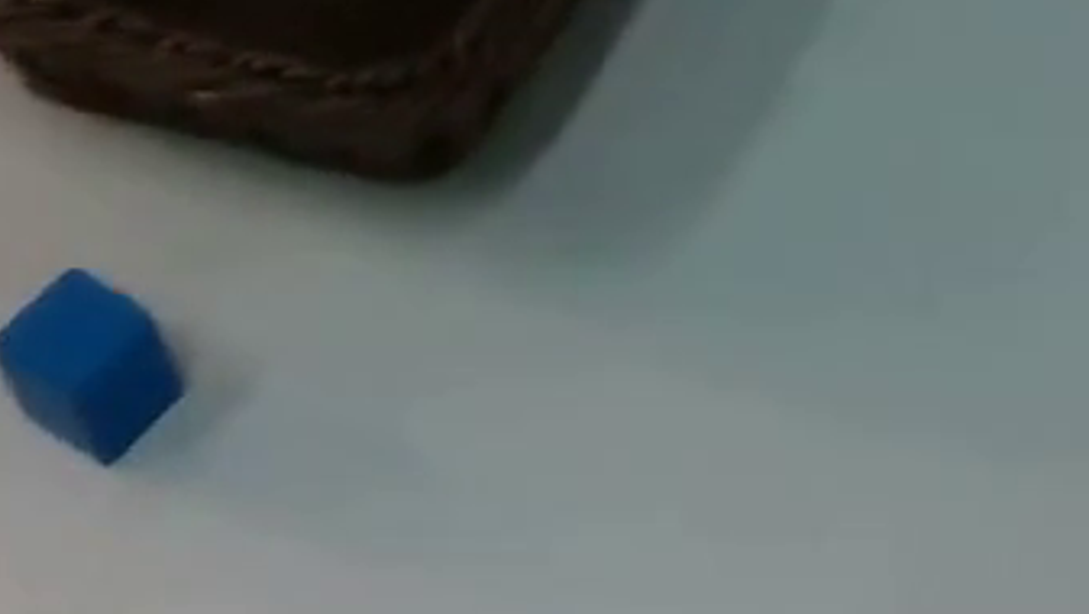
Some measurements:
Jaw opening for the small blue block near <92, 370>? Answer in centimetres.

3.9 cm

